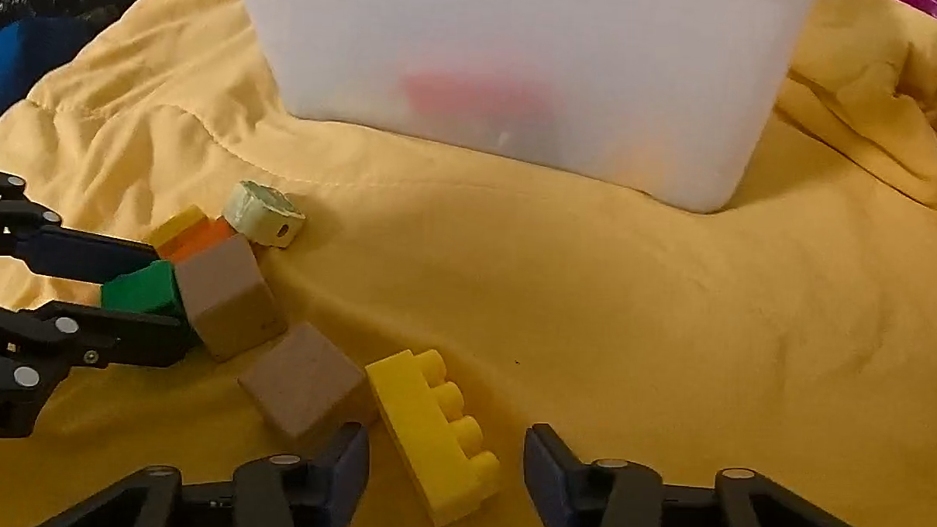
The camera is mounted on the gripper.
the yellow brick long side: 5.2 cm
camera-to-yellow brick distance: 15.6 cm
